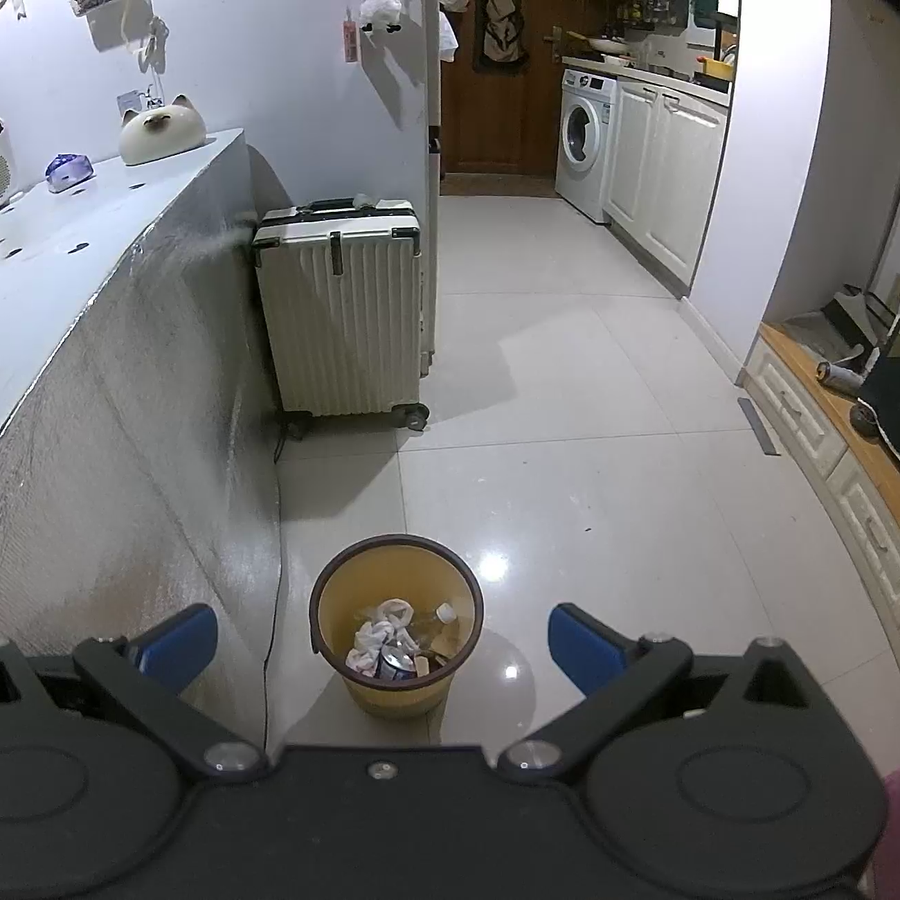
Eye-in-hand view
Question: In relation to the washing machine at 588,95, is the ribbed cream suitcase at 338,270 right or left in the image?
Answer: Left

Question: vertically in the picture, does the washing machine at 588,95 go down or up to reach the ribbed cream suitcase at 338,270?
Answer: Down

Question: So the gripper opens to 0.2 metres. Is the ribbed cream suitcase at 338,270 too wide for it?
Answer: Yes

